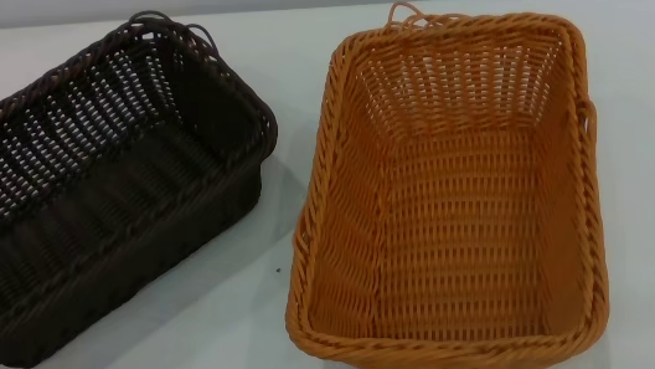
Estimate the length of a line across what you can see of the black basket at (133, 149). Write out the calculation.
Physical span ~ 18.9 cm
Edge pixels: (29, 87), (161, 272)
Span in the image = sqrt((161 - 29)**2 + (272 - 87)**2) = 227 px
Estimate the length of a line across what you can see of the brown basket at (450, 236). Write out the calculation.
Physical span ~ 18.9 cm
Edge pixels: (310, 182), (598, 205)
Span in the image = sqrt((598 - 310)**2 + (205 - 182)**2) = 289 px
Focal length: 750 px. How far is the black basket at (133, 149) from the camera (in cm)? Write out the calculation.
Depth = focal length * physical span / span in the image = 750 * 18.9 / 227 = 62.4 cm
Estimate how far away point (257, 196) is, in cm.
61.6
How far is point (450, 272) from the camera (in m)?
0.557
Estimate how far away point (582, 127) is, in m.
0.514
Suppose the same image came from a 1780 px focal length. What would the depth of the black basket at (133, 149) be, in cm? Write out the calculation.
Depth = focal length * physical span / span in the image = 1780 * 18.9 / 227 = 148.2 cm
